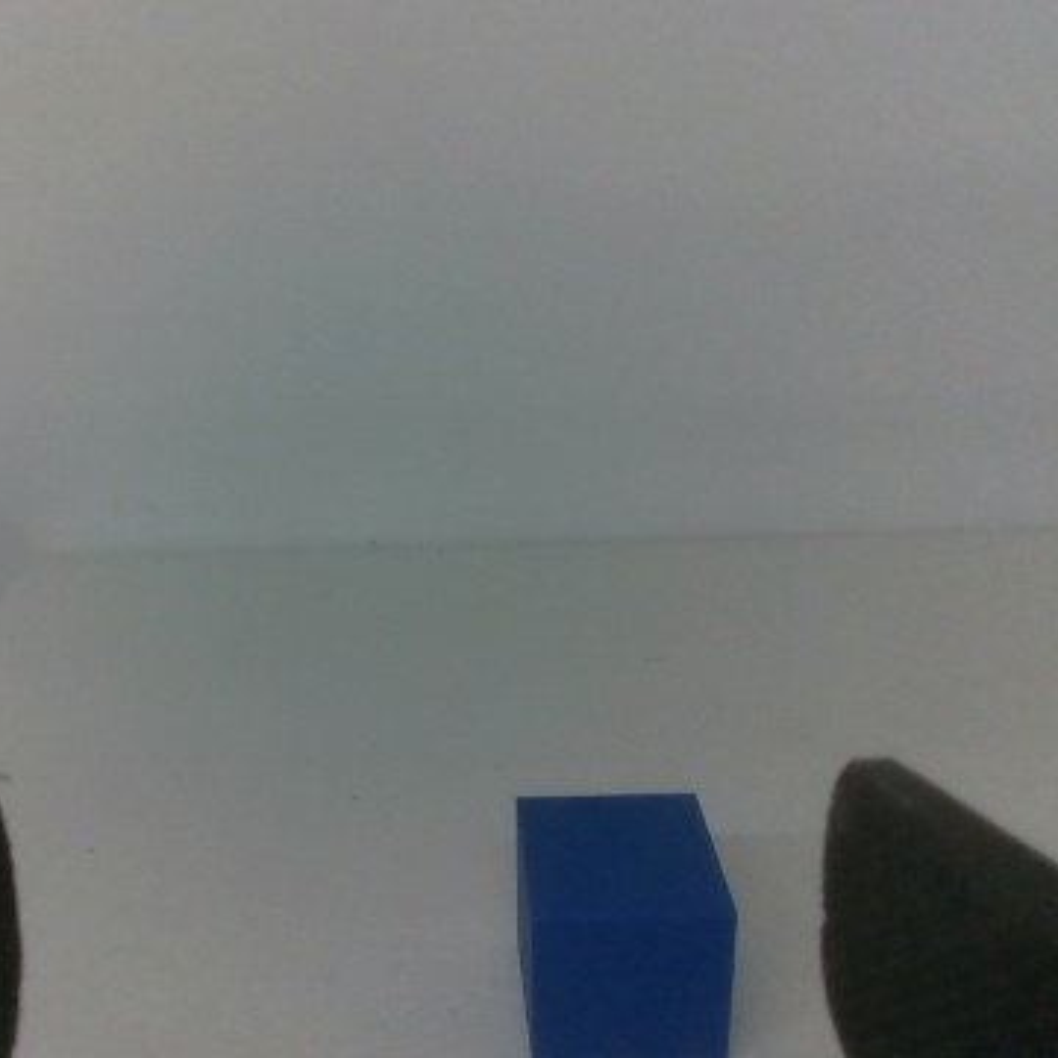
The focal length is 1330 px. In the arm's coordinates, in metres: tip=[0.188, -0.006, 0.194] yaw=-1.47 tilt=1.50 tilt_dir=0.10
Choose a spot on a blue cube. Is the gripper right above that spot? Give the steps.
Blue cube: at (627, 909)
Going straight down, the gripper lands: below the picture
Error right in the picture ~ 0.055 m
Error up in the picture ~ 0.154 m
Picture right, in the arm's axes = (cos(yaw), sin(yaw)) = (cos(-1.47), sin(-1.47)) = (0.101, -0.995)
Picture up, in the arm's axes = (-sin(yaw), cos(yaw)) = (0.995, 0.101)
Move = error right * picture right + error up * picture up = 0.055 * (0.101, -0.995) + 0.154 * (0.995, 0.101) = (0.159, -0.039) m
Goal = tip + move = (0.188, -0.006) + (0.159, -0.039) = (0.347, -0.045) m
Distance to move = sqrt(0.159**2 + (-0.039)**2) = 0.164 m
Lined up (within 0.02 m)? 0.164 >= 0.02, so no
